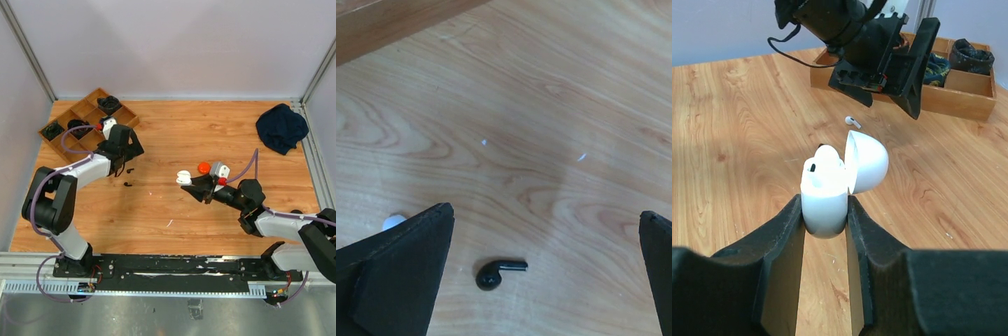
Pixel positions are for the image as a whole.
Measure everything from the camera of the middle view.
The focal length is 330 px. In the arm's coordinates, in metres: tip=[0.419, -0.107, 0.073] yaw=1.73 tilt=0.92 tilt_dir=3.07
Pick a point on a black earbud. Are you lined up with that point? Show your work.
Black earbud: pixel (497, 275)
Going straight down, the gripper lands at: (518, 205)
Gap right in the image ≈ -0.013 m
Gap up in the image ≈ -0.042 m
Image right, in the arm's axes = (cos(yaw), sin(yaw)) = (cos(1.73), sin(1.73)) = (-0.159, 0.987)
Image up, in the arm's axes = (-sin(yaw), cos(yaw)) = (-0.987, -0.159)
Move = gap right · image right + gap up · image up = -0.013 · (-0.159, 0.987) + (-0.042) · (-0.987, -0.159) = (0.044, -0.006) m
Target = tip + move = (0.419, -0.107) + (0.044, -0.006) = (0.463, -0.113) m
Distance to move = √(0.044² + (-0.006)²) = 0.044 m
Lined up (within 0.02 m)? 0.044 ≥ 0.02, so no
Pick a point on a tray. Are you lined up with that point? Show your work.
Tray: pixel (375, 16)
Going straight down, the gripper lands at: (518, 205)
Gap right in the image ≈ -0.076 m
Gap up in the image ≈ 0.088 m
Image right, in the arm's axes = (cos(yaw), sin(yaw)) = (cos(1.73), sin(1.73)) = (-0.159, 0.987)
Image up, in the arm's axes = (-sin(yaw), cos(yaw)) = (-0.987, -0.159)
Move = gap right · image right + gap up · image up = -0.076 · (-0.159, 0.987) + 0.088 · (-0.987, -0.159) = (-0.075, -0.089) m
Target = tip + move = (0.419, -0.107) + (-0.075, -0.089) = (0.344, -0.196) m
Distance to move = √((-0.075)² + (-0.089)²) = 0.116 m
Lined up (within 0.02 m)? 0.116 ≥ 0.02, so no
